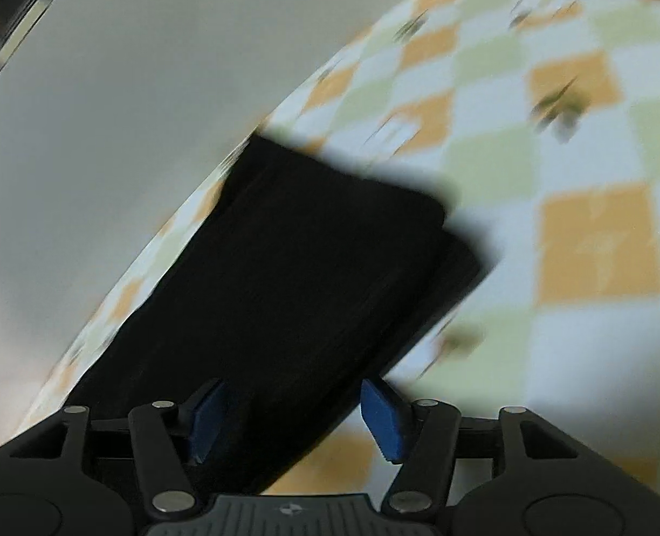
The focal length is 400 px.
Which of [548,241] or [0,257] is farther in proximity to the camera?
[0,257]

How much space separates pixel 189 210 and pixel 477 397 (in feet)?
1.199

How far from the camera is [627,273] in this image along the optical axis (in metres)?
0.123

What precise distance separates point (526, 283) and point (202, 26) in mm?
379

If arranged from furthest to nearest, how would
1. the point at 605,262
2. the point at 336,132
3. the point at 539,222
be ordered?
the point at 336,132 → the point at 539,222 → the point at 605,262

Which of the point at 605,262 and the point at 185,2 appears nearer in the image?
the point at 605,262

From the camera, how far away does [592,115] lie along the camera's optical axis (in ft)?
0.541

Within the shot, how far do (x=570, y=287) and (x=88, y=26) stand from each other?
0.448m

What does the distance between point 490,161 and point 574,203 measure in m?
0.056

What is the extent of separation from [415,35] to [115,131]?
12.63 inches

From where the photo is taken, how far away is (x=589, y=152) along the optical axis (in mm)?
158

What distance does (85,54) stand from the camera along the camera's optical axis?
1.016 feet

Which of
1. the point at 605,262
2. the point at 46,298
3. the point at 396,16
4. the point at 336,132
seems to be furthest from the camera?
the point at 46,298

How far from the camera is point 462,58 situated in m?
0.258

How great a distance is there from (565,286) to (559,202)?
42 mm

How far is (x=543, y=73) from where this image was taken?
20.1 centimetres

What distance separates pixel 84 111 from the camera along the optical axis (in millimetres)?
343

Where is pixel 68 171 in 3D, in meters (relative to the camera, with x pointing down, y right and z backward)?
(-0.112, -0.290, -0.368)

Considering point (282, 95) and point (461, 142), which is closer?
point (461, 142)

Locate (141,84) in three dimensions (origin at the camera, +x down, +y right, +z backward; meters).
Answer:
(-0.195, -0.192, -0.351)

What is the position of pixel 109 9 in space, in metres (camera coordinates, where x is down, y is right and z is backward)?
(-0.265, -0.212, -0.293)

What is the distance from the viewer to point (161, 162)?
40.5 cm

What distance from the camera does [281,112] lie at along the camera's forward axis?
1.319 feet
